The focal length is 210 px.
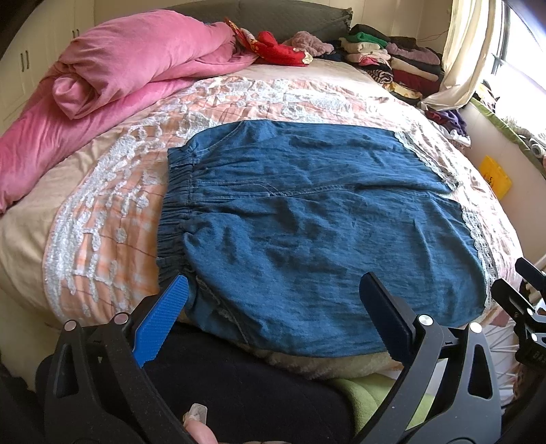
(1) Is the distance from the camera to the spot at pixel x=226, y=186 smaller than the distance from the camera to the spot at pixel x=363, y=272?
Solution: Nope
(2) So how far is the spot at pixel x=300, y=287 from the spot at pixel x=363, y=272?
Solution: 7.1 cm
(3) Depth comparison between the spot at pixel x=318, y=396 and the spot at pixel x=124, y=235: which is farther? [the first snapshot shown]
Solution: That would be the spot at pixel x=124, y=235.
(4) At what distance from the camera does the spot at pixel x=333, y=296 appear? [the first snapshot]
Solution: It's about 18.6 cm away.
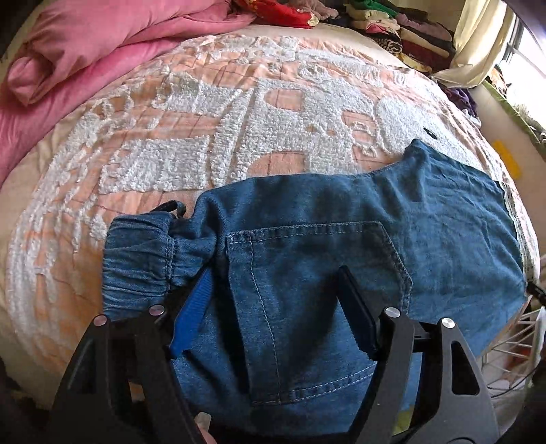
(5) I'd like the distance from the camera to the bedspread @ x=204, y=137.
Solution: Roughly 17.8 cm.
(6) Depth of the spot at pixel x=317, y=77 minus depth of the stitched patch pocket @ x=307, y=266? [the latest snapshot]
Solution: I'd say 15.5 cm.
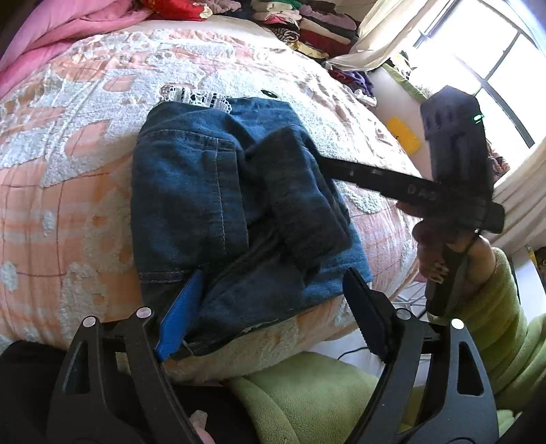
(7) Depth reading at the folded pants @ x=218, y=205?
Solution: Estimated at 12.1 cm.
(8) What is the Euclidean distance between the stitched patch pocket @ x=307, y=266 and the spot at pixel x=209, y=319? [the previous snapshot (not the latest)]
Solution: roughly 6.0 cm
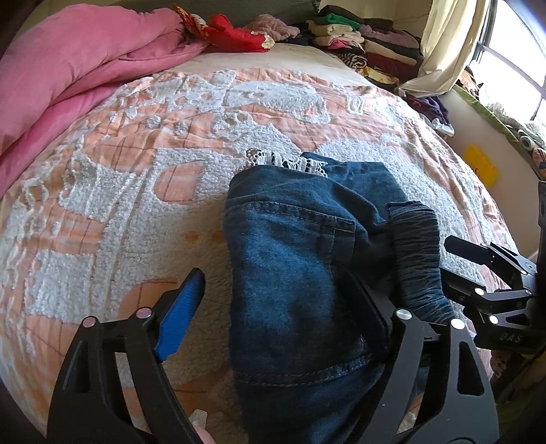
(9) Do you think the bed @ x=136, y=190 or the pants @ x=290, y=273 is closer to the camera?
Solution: The pants sits closer.
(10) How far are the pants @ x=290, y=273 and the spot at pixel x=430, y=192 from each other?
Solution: They're about 26.9 cm apart.
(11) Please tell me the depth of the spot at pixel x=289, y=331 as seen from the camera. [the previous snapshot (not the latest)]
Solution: The depth is 16.8 cm.
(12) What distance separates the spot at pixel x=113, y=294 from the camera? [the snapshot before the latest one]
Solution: Roughly 10.6 cm.
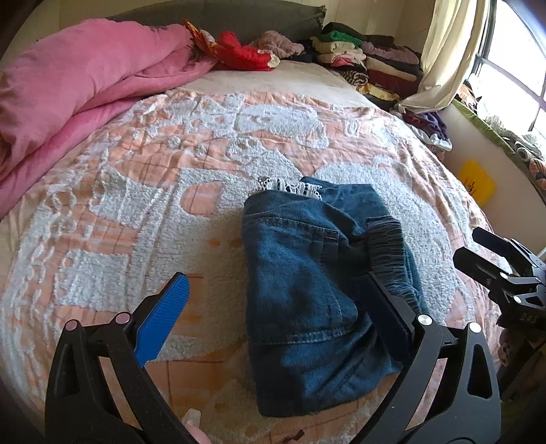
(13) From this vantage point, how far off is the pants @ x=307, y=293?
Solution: Depth: 13.6 cm.
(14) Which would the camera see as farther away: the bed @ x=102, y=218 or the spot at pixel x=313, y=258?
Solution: The bed @ x=102, y=218 is the farther one.
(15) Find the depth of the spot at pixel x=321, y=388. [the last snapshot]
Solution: Approximately 9.2 cm.
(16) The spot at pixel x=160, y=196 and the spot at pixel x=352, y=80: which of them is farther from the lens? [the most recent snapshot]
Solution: the spot at pixel x=352, y=80
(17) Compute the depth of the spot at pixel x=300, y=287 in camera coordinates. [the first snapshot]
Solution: Roughly 18.6 cm.
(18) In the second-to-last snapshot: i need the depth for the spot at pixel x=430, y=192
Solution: I'd say 24.2 cm.
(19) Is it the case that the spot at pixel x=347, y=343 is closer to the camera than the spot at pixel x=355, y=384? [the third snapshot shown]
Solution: Nope
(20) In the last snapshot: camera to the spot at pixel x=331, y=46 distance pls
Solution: The depth is 116.4 cm.
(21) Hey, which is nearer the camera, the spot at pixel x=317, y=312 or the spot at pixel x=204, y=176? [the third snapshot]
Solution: The spot at pixel x=204, y=176 is in front.
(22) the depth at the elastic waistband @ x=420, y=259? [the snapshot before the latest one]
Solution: The elastic waistband @ x=420, y=259 sits about 10.1 cm away.
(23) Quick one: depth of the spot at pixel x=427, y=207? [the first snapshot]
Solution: Estimated at 25.3 cm.
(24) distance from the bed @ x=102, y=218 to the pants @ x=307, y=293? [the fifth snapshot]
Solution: approx 24.5 cm
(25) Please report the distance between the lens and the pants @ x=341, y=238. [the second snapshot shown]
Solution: 12.1 cm or so.
